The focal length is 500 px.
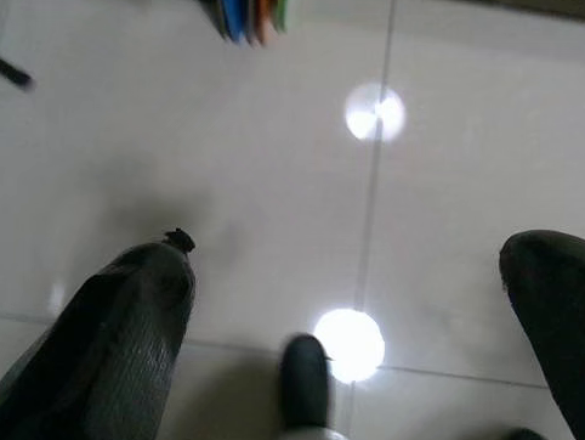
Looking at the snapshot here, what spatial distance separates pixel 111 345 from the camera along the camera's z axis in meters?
0.068

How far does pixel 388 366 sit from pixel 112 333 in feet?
2.269

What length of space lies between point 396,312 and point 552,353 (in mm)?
656

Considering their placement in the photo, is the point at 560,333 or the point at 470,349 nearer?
the point at 560,333

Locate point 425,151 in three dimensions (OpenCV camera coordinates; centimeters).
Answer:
(21.1, -10.7, 76.1)

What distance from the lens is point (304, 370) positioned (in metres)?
0.663

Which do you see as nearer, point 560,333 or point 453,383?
point 560,333

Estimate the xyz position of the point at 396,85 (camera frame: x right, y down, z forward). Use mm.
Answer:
(168, -215, 773)

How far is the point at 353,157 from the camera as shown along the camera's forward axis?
752 mm

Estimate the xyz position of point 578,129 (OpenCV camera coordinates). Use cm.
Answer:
(48.6, -15.3, 80.4)

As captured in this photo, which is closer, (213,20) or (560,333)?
(560,333)

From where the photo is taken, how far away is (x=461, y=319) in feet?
2.367

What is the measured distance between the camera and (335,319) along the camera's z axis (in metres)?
0.716

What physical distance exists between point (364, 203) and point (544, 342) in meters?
0.659

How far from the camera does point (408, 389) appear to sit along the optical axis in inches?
27.88

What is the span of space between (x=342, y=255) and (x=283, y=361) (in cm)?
17.3

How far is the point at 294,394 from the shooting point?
661 millimetres

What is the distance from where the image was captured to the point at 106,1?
31.96 inches

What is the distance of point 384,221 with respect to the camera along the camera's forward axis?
73.9 centimetres

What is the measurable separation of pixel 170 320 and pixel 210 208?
0.657 m

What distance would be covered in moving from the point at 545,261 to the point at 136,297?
7.0 cm
